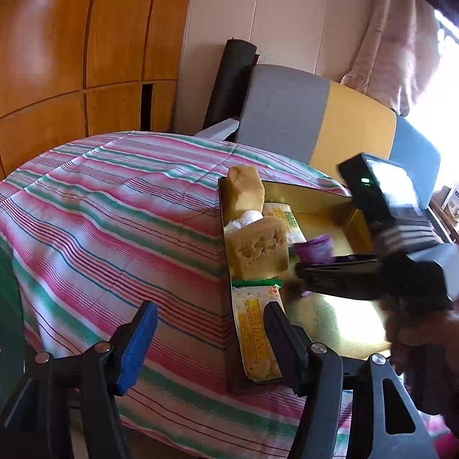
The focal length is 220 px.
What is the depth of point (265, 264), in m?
0.223
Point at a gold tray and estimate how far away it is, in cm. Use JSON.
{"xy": [349, 326], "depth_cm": 20.9}
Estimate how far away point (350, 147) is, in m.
0.781
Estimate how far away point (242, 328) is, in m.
0.178
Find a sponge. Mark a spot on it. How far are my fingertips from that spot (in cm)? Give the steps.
Where the fingertips would meet: pixel (209, 303), depth: about 13.1 cm
Sponge: pixel (257, 249), depth: about 21.5 cm
Ahead = object depth - fingertip depth = 21.5 - 13.1 = 8.4 cm
Right of the fingertips: about 4.8 cm
Down from the fingertips: about -3.2 cm
Total distance = sqrt(ahead^2 + right^2 + down^2) = sqrt(8.4^2 + 4.8^2 + (-3.2)^2) = 10.2 cm
